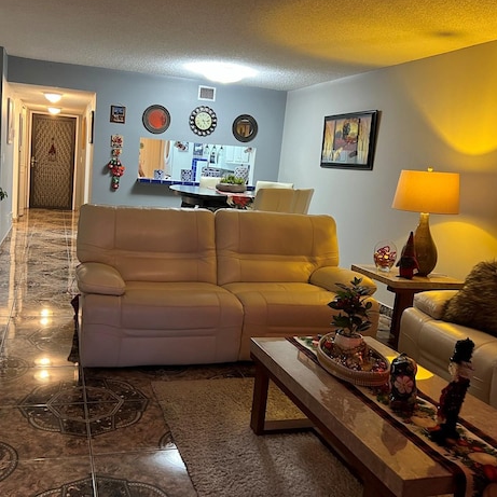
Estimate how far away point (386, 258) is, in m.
3.916
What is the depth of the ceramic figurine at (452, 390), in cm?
164.4
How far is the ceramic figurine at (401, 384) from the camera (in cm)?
184.3
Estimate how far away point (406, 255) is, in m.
3.684
